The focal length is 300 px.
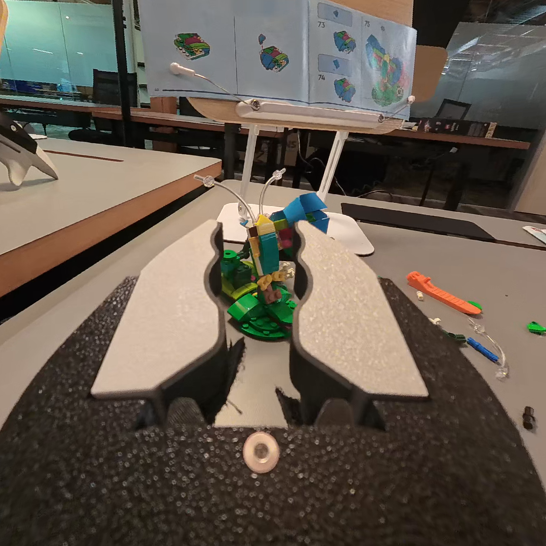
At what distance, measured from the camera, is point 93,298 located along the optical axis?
25.6 centimetres

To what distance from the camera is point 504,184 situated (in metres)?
3.645

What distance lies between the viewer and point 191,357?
0.070 m

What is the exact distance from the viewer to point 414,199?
12.325 feet

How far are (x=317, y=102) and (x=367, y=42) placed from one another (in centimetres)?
11.8

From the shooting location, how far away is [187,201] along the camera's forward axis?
55.7 cm

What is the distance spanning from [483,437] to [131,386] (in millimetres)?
70

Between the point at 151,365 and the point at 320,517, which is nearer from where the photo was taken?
the point at 320,517

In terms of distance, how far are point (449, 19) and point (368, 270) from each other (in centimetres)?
176.0

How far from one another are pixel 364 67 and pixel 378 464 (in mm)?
468

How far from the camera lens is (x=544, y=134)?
10.603ft

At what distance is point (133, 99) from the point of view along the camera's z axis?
8.545 ft

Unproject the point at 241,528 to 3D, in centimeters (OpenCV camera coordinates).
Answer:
(-0.5, 3.5, 4.5)

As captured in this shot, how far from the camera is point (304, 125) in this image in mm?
369

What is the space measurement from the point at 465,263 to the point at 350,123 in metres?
0.245

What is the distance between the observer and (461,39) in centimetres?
301.8

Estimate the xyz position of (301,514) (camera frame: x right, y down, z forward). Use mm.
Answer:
(4, 34, 47)

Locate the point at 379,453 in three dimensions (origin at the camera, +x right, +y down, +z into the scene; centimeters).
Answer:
(1.7, 2.9, 5.4)

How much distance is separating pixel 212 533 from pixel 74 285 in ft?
0.931
